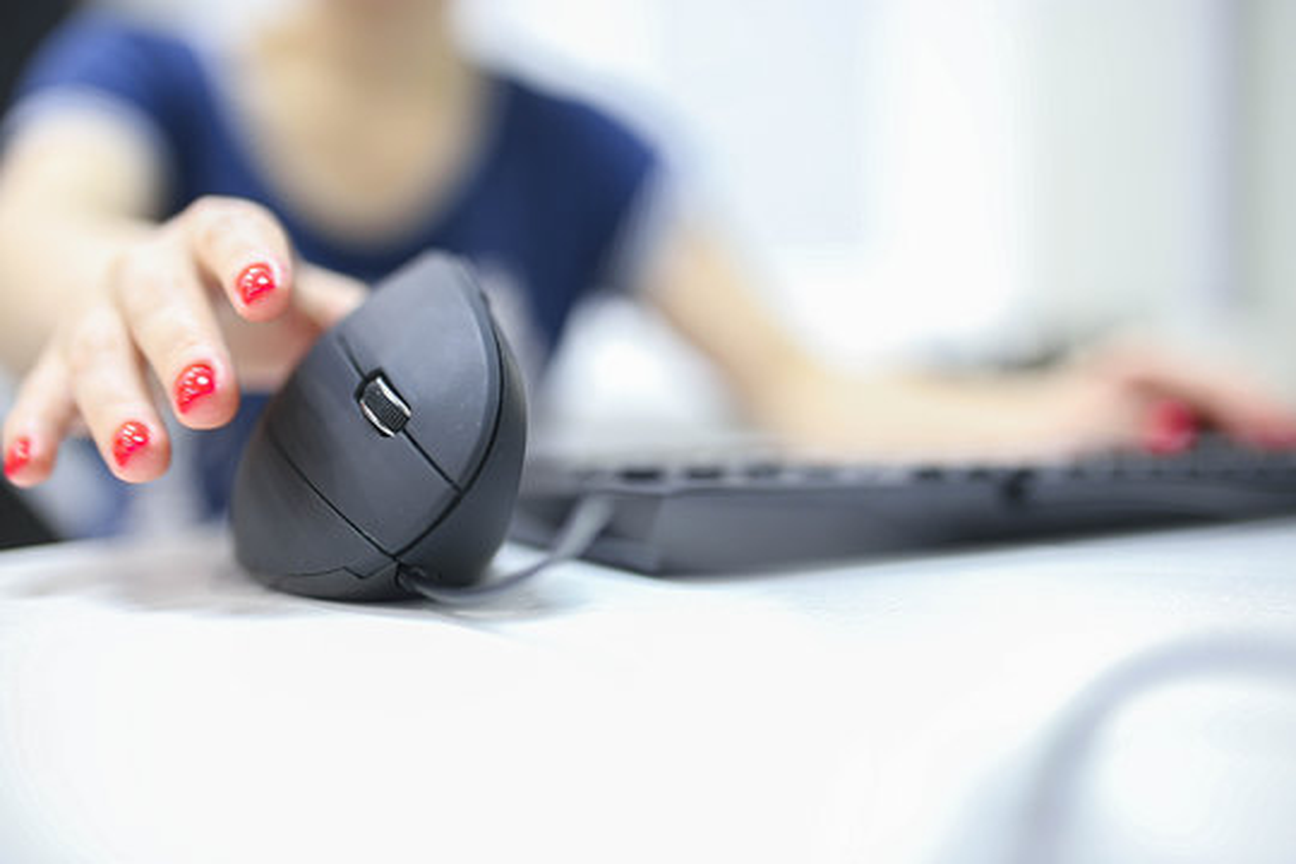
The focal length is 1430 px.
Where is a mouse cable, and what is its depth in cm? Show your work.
Position in the image: (558, 553)
Opposite edges: (428, 598), (610, 519)
Apparent span = √((610 − 428)² + (598 − 519)²) = 198 px
Actual span ≈ 5.4 cm
Depth = focal length × actual span / apparent span = 1430 × 5.4 / 198 = 39.0 cm
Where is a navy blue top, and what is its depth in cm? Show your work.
Position in the image: (490, 212)
Opposite edges: (20, 102), (620, 236)
Apparent span = √((620 − 20)² + (236 − 102)²) = 615 px
Actual span ≈ 39.5 cm
Depth = focal length × actual span / apparent span = 1430 × 39.5 / 615 = 91.8 cm
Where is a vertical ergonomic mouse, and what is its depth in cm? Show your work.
Position in the image: (387, 447)
Opposite edges: (301, 594), (478, 286)
Apparent span = √((478 − 301)² + (594 − 286)²) = 355 px
Actual span ≈ 8.5 cm
Depth = focal length × actual span / apparent span = 1430 × 8.5 / 355 = 34.2 cm
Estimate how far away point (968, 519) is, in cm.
41.8
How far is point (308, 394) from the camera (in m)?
0.36
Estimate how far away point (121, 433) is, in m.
0.36
